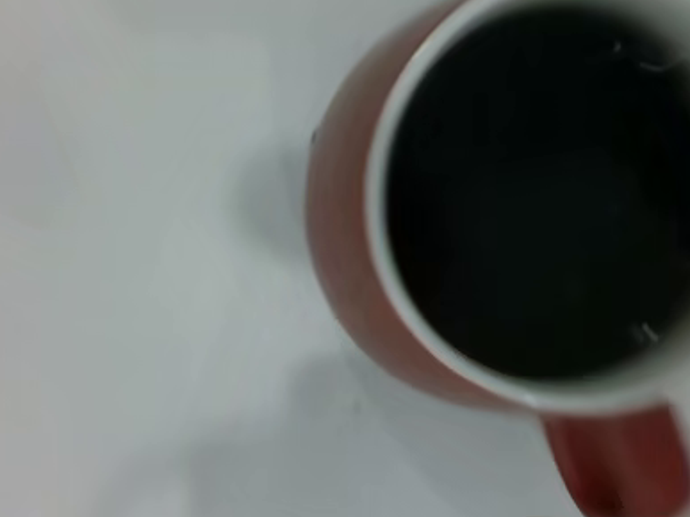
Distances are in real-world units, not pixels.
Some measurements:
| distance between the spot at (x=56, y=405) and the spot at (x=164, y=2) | 108 millimeters |
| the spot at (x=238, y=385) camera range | 291 millimeters |
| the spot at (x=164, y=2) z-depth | 279 millimeters |
